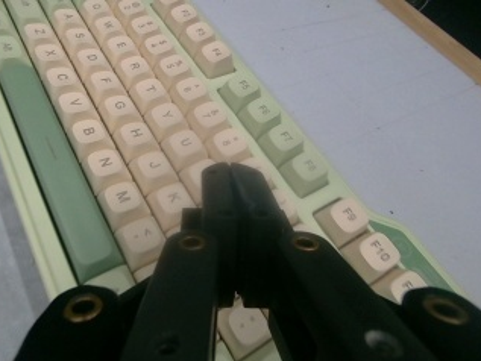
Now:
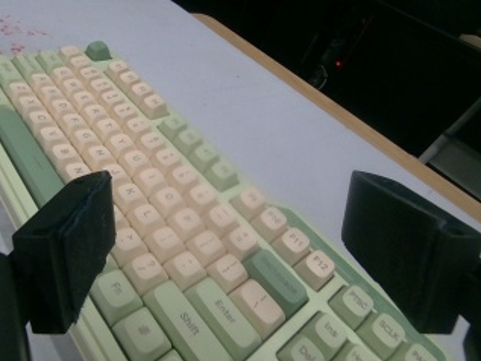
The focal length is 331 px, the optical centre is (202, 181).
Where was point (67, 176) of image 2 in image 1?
[90, 172]
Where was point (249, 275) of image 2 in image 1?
hidden
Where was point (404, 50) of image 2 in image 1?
out of view
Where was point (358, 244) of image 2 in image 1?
on the gripper
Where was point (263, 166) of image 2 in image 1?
[356, 142]
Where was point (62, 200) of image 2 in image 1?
on the gripper
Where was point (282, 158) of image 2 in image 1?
[383, 131]
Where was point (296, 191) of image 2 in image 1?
[400, 183]
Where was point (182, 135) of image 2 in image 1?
[253, 107]
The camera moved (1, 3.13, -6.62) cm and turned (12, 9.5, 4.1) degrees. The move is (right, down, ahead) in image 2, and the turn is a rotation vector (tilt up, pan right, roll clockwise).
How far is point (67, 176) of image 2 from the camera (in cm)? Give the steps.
Same point in image 1: (90, 172)
Lens distortion: small
Without the rotation = (90, 172) rotated by (-12, -9.5, -4.1) degrees = (24, 255)
Disparity in y = 255 - 176 = 79 px
Pixels from centre = 255 - 181 = 74 px
Depth = (focal length * move down - pixels from centre * move ahead) / disparity = (331 * 3.13 - 74 * (-6.62)) / 79 = (1036.03 - (-489.88)) / 79 = 1525.91 / 79 = 19.3 cm
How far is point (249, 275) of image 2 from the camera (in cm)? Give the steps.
Same point in image 1: hidden, so can't triangulate
Depth by eye ~ 18.2 cm
